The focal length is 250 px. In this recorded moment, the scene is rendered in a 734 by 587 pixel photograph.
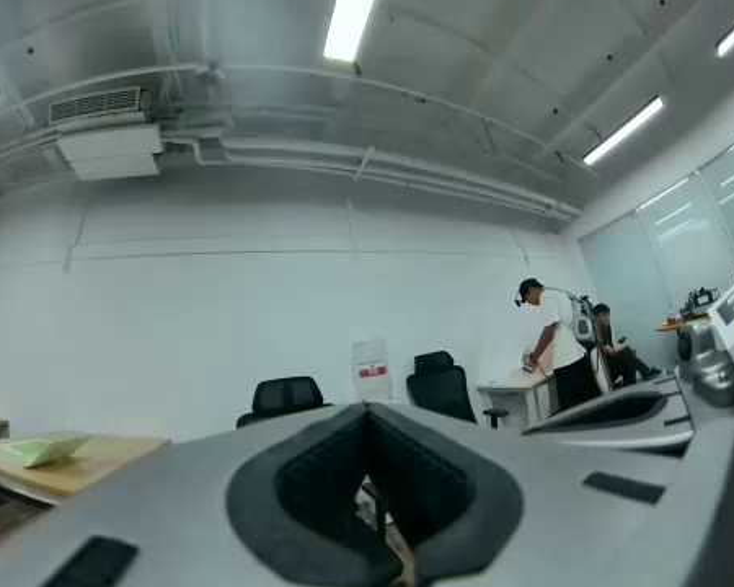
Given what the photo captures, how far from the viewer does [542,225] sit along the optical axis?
11.108ft

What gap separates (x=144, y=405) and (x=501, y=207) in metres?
4.35

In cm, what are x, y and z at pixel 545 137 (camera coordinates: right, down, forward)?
(255.1, -220.3, 269.8)

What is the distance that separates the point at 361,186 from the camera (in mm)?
2381

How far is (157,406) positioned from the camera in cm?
127.0

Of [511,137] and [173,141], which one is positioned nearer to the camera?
[173,141]

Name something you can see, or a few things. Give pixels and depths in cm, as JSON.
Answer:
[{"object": "black chair", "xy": [282, 397], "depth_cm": 114.7}]

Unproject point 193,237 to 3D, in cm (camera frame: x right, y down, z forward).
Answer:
(-138.5, -44.5, 169.4)

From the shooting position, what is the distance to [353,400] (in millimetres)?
1734

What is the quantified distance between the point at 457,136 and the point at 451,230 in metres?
1.17

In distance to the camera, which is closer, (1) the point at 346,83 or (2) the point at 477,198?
(1) the point at 346,83

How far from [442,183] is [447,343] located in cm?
149.8

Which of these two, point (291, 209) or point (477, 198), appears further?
point (477, 198)

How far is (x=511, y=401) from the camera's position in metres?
1.88

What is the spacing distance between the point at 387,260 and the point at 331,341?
88.5cm

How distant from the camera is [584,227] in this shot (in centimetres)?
307.6

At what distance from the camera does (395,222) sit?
2.37m

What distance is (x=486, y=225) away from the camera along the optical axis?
9.343 ft
